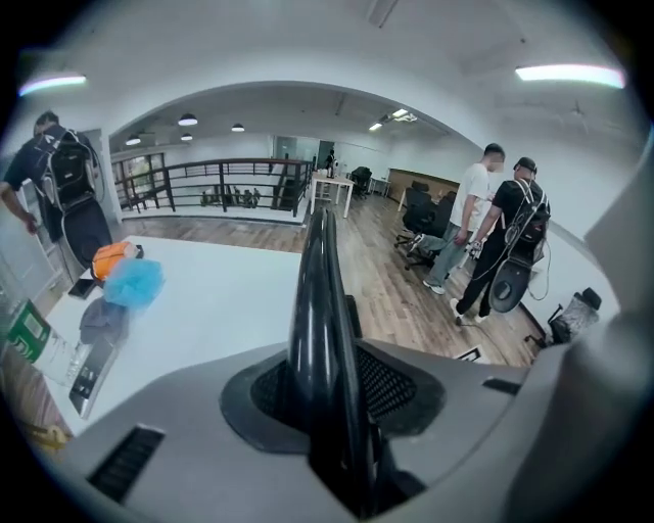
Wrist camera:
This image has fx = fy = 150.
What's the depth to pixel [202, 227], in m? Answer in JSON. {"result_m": 2.163}
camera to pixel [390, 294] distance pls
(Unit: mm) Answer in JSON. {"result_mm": 1504}
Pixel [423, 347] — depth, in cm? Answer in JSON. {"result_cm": 103.1}
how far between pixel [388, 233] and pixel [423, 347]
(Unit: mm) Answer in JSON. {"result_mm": 2311}
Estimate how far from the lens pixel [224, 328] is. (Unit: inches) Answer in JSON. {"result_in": 10.2}
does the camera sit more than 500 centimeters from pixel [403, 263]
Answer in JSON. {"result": false}
